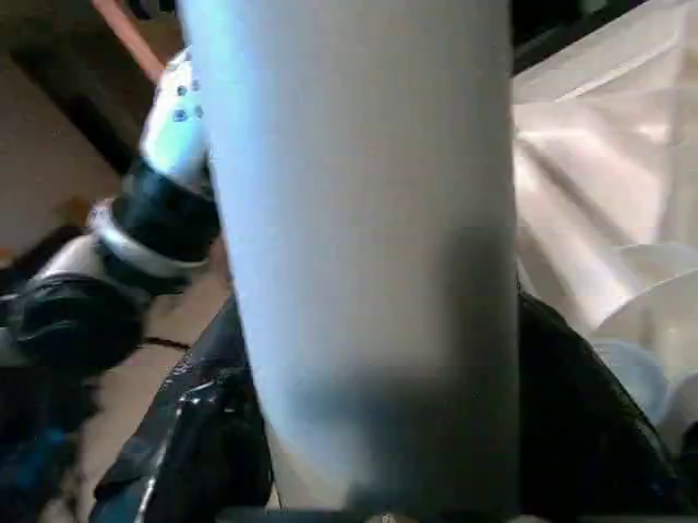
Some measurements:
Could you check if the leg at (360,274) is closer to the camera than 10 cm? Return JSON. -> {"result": true}
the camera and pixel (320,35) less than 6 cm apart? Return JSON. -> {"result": true}
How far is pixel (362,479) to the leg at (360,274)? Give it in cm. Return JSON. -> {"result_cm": 3.4}
